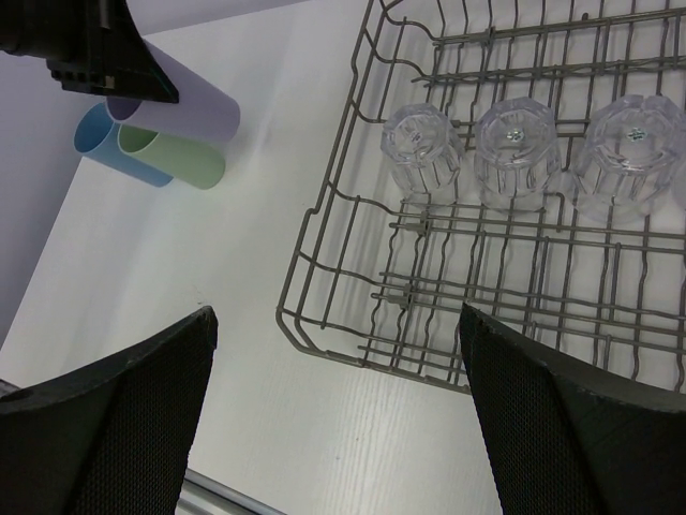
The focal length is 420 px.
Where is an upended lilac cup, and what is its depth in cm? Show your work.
Position in the image: (206, 115)
Edge pixels: (160, 132), (198, 75)
Apparent size = √((198 − 160)² + (132 − 75)²) = 69 px
Real size ≈ 7.4 cm
Distance from the camera = focal length × real size ÷ apparent size = 420 × 7.4 ÷ 69 = 45.0 cm
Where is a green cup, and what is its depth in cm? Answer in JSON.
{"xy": [191, 161], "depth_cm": 56.5}
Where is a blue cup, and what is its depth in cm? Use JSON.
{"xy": [97, 134], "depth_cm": 61.6}
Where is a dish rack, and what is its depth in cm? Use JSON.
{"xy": [384, 270], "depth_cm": 46.5}
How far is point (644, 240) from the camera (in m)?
0.37
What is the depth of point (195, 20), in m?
0.79
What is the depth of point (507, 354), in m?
0.10
